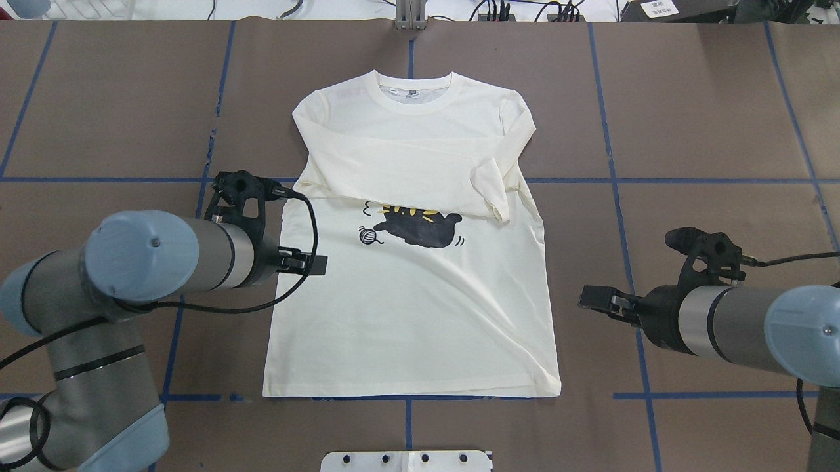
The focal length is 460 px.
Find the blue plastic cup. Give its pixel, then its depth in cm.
(25, 9), 107.5 cm
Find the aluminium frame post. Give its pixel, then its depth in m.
(410, 14), 0.989 m
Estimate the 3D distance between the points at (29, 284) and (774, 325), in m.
0.65
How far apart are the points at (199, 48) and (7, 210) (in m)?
0.49
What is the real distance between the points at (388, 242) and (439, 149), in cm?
22.4
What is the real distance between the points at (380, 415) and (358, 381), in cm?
6.6
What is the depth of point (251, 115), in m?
0.94
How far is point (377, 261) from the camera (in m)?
0.84
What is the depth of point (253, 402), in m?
0.75
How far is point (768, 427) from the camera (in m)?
0.75
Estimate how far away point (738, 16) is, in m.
1.14
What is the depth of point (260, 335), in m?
0.79
